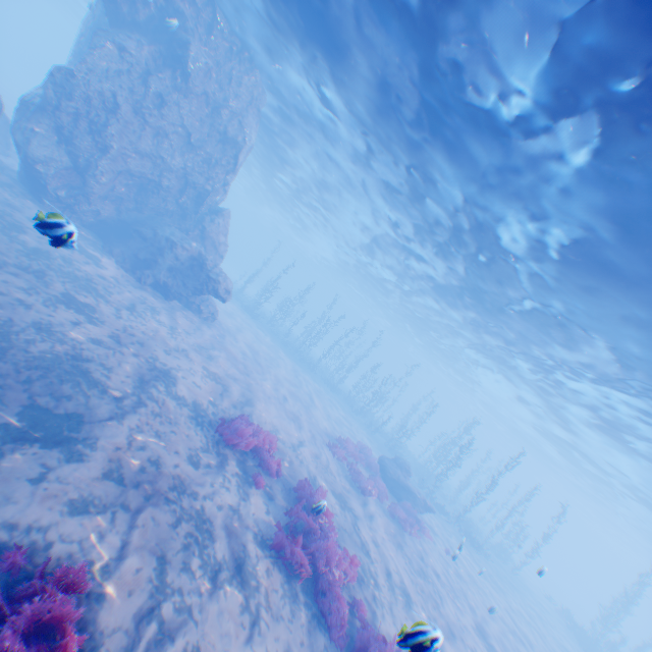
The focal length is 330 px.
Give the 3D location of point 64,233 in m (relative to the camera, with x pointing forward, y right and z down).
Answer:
(5.12, -4.11, -1.45)

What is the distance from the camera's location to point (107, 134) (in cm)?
1464

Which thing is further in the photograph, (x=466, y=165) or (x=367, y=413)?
(x=367, y=413)

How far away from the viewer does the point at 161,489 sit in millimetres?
6777

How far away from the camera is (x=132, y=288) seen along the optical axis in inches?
585

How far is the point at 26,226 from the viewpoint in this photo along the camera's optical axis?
1191 cm

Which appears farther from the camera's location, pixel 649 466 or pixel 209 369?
pixel 649 466

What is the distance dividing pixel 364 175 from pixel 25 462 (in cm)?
1902

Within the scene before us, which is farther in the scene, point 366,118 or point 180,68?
point 180,68

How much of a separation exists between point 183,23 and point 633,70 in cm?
1841

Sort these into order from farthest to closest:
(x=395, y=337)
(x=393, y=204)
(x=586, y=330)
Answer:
1. (x=395, y=337)
2. (x=393, y=204)
3. (x=586, y=330)

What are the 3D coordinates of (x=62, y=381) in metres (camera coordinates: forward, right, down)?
(7.31, -5.91, 1.25)

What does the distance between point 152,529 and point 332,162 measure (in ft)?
68.9

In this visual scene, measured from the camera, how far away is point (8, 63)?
199 feet

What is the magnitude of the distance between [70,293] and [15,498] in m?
7.45

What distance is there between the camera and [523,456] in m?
68.3

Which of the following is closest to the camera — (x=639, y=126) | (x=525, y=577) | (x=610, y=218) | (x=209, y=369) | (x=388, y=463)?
(x=639, y=126)

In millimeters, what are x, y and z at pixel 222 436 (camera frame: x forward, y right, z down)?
(9656, -3063, 3274)

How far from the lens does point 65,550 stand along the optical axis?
474 centimetres

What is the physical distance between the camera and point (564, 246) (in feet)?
38.4

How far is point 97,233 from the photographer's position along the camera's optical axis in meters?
17.3

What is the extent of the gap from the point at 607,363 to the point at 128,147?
2530 cm

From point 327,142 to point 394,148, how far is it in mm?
6113
